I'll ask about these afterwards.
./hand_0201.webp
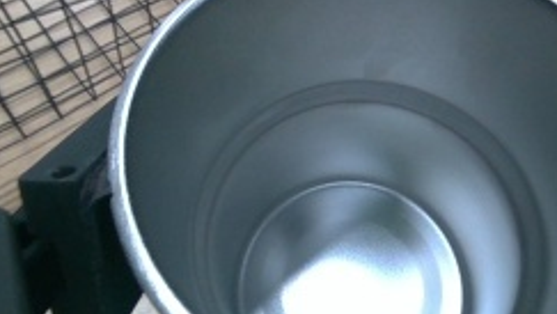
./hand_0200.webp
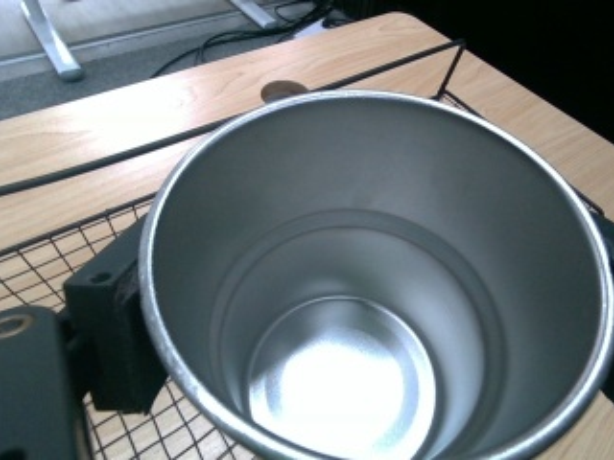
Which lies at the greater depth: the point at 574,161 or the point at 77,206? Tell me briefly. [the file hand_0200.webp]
The point at 574,161, by depth.
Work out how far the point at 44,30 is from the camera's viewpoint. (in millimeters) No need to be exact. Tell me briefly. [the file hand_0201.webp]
It's 219 millimeters away.
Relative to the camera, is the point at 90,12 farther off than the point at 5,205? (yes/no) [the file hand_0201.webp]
yes
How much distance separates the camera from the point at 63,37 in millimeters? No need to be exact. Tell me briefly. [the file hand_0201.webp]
218 millimeters from the camera.
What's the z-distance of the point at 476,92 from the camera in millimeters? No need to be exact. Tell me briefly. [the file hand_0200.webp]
443 millimeters.
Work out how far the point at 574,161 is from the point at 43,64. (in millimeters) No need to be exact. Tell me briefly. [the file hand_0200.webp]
Estimated: 1650 millimeters.
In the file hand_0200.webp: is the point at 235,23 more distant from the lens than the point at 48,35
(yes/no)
yes
